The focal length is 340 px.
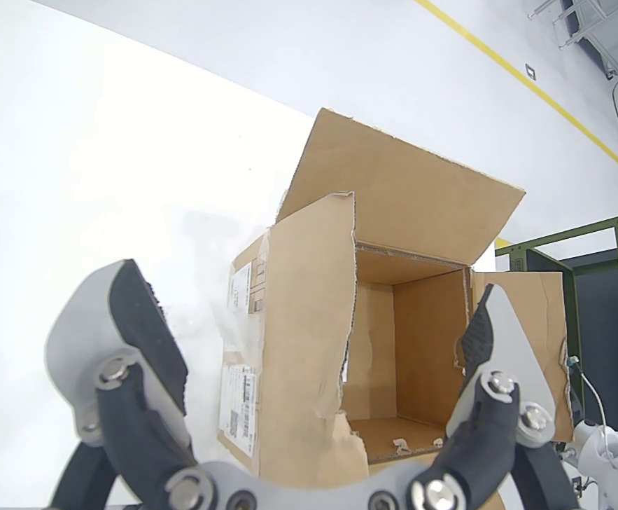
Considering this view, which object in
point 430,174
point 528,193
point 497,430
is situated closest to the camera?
point 497,430

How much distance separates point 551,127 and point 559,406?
9.288 ft

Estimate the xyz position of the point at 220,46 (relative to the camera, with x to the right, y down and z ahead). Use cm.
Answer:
(-33.1, -78.2, 126.9)

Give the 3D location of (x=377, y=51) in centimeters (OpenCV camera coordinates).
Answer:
(34.8, -103.3, 170.8)

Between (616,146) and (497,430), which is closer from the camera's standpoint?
(497,430)

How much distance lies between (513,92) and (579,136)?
94.8 centimetres

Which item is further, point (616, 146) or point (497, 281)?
point (616, 146)

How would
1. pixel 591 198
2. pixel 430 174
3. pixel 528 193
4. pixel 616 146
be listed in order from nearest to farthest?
1. pixel 430 174
2. pixel 528 193
3. pixel 591 198
4. pixel 616 146

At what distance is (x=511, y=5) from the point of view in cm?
265.8

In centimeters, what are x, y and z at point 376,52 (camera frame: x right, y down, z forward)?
(33.9, -102.2, 169.7)

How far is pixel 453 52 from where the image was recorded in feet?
6.739

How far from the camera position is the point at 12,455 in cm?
31.9

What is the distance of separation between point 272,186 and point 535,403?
49.1 cm

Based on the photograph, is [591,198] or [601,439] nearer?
[601,439]

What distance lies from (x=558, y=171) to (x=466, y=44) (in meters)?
1.121

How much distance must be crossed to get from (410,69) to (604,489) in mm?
1933

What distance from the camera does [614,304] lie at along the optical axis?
1084mm

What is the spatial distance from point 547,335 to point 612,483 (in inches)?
8.25

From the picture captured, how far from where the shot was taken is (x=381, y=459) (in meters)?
0.333

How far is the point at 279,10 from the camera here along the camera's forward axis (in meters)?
1.450

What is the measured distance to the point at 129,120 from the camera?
0.455 m

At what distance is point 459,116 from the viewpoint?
1927 mm

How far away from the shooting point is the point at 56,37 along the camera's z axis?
43.3 centimetres
